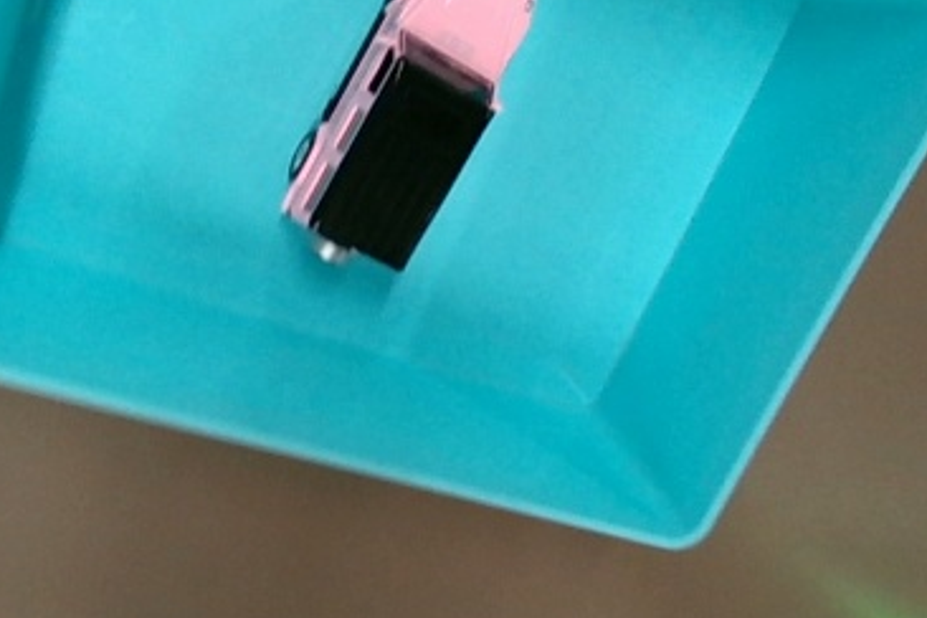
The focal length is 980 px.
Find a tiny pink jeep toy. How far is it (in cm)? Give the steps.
Location: (378, 165)
Endpoints: (350, 72), (477, 141)
Apparent size = √((477 − 350)² + (141 − 72)²) = 145 px
Real size ≈ 5.5 cm
Distance from the camera = focal length × real size ÷ apparent size = 980 × 5.5 ÷ 145 = 37.2 cm
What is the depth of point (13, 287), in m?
0.365
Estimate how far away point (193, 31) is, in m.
0.378
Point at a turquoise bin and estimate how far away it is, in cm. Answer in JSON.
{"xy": [743, 64], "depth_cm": 42.9}
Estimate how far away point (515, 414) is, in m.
0.450
